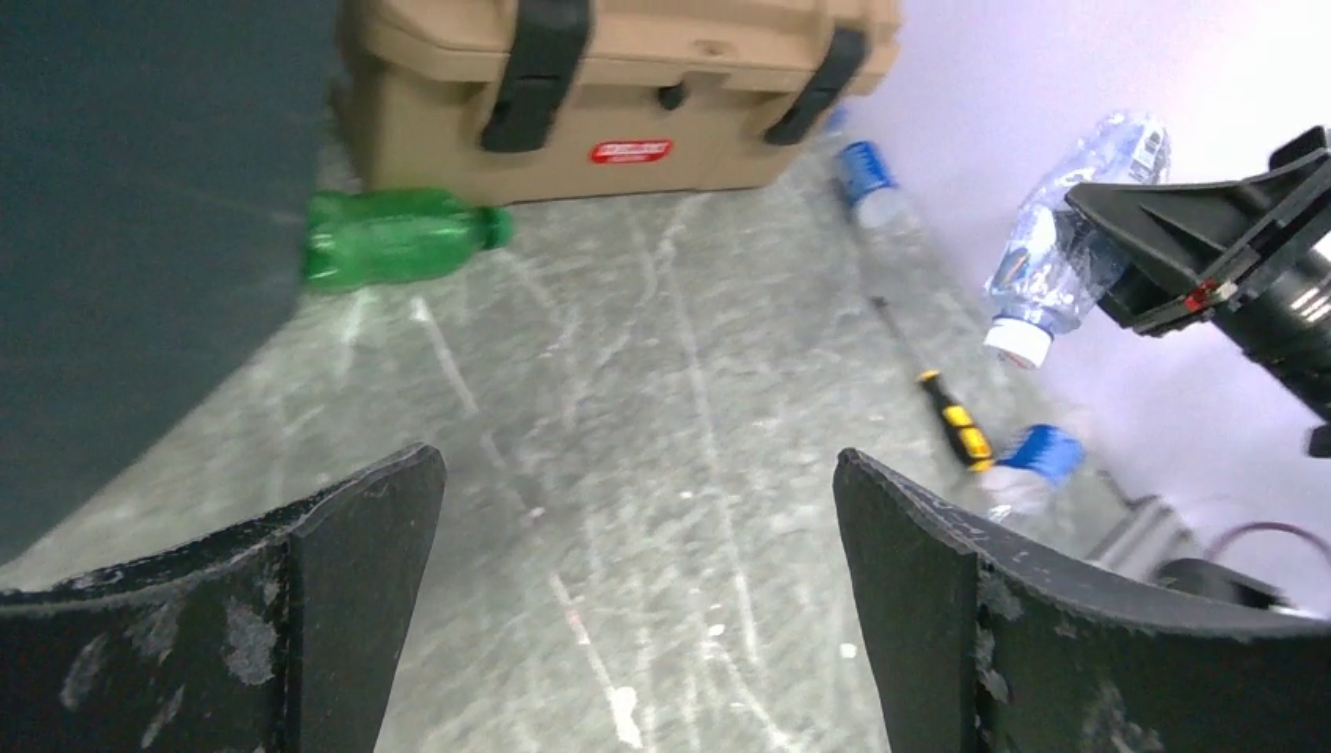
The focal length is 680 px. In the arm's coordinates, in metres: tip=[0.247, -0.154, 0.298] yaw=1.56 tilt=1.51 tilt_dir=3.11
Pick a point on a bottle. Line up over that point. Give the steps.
Bottle: pixel (390, 236)
Where the gripper would land: (431, 692)
Gap right in the image ≈ -0.088 m
Gap up in the image ≈ 0.255 m
Image right, in the arm's axes = (cos(yaw), sin(yaw)) = (cos(1.56), sin(1.56)) = (0.011, 1.000)
Image up, in the arm's axes = (-sin(yaw), cos(yaw)) = (-1.000, 0.011)
Move = gap right * image right + gap up * image up = -0.088 * (0.011, 1.000) + 0.255 * (-1.000, 0.011) = (-0.256, -0.085) m
Goal = tip + move = (0.247, -0.154) + (-0.256, -0.085) = (-0.009, -0.239) m
Length of the move = sqrt((-0.256)^2 + (-0.085)^2) = 0.270 m
Already lined up (within 0.02 m)? 0.270 >= 0.02, so no
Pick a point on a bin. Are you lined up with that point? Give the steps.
Bin: pixel (520, 101)
Where the gripper would land: (431, 692)
Gap right in the image ≈ -0.034 m, ignoring height (the point only appears right of the landing spot because of the viewpoint)
Gap up in the image ≈ 0.306 m
Image right, in the arm's axes = (cos(yaw), sin(yaw)) = (cos(1.56), sin(1.56)) = (0.011, 1.000)
Image up, in the arm's axes = (-sin(yaw), cos(yaw)) = (-1.000, 0.011)
Move = gap right * image right + gap up * image up = -0.034 * (0.011, 1.000) + 0.306 * (-1.000, 0.011) = (-0.306, -0.031) m
Goal = tip + move = (0.247, -0.154) + (-0.306, -0.031) = (-0.059, -0.185) m
Length of the move = sqrt((-0.306)^2 + (-0.031)^2) = 0.308 m
Lined up (within 0.02 m)? 0.308 >= 0.02, so no
